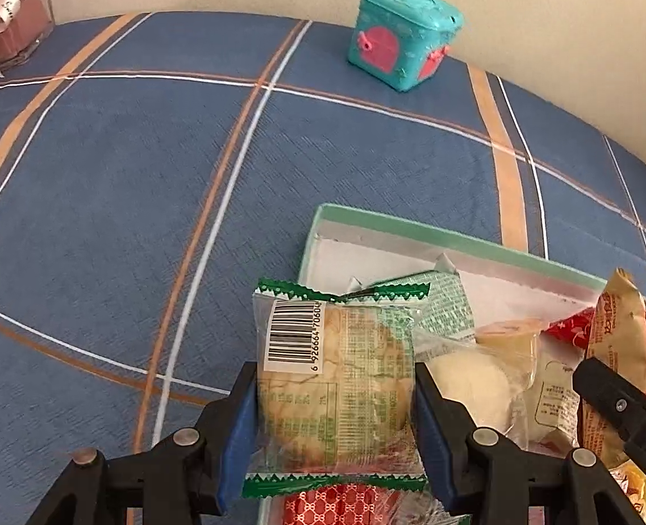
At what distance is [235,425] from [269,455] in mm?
32

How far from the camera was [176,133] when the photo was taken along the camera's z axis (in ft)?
0.73

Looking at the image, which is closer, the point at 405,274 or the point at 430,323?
the point at 430,323

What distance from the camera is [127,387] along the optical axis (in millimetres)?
152

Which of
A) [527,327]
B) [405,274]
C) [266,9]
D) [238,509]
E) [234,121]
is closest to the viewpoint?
[238,509]

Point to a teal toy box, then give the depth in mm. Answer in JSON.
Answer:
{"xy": [404, 38], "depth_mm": 243}

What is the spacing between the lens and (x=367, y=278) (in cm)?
19.6

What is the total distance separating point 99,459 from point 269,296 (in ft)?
0.25

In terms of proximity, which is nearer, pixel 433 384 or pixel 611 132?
pixel 433 384

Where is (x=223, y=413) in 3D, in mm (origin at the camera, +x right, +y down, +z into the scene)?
(-26, 39, 83)

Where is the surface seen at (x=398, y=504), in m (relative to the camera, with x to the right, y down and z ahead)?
(0.035, 0.112, 0.131)

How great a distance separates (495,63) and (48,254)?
0.51 m

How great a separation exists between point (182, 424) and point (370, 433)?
0.340 feet

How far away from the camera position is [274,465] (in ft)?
0.33

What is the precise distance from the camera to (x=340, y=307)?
0.366ft

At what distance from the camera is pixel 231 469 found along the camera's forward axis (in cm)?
6.9

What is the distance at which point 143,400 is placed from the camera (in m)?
0.15

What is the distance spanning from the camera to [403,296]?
0.12 metres

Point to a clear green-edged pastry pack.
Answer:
(339, 386)
